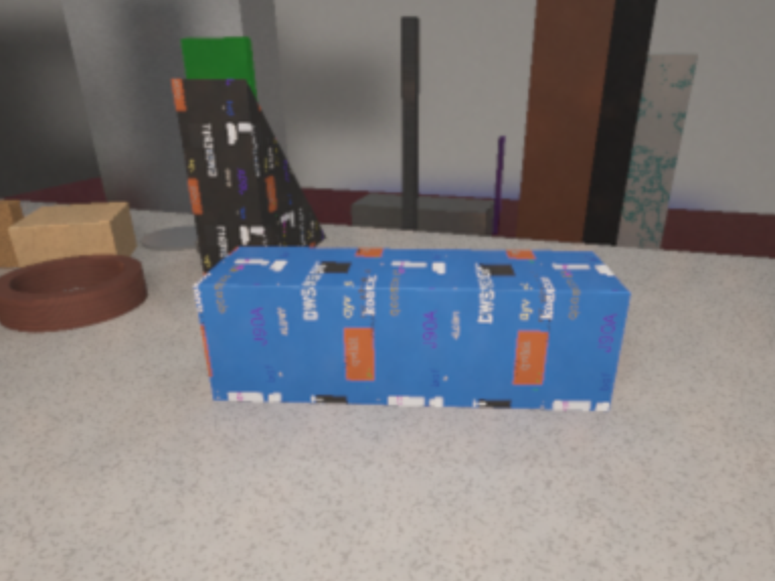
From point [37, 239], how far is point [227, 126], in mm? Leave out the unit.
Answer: 198
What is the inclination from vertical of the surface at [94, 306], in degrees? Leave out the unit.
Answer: 0
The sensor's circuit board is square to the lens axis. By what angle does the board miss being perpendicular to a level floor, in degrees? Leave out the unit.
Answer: 21
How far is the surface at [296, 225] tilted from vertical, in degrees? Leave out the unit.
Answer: 0
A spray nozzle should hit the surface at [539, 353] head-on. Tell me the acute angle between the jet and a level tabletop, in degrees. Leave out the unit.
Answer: 0
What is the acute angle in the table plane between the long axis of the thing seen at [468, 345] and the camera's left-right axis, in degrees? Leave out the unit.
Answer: 4
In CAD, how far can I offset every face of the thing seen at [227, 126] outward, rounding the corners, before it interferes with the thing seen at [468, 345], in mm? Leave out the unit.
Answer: 112
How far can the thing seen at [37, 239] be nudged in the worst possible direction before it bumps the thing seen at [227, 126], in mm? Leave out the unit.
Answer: 83
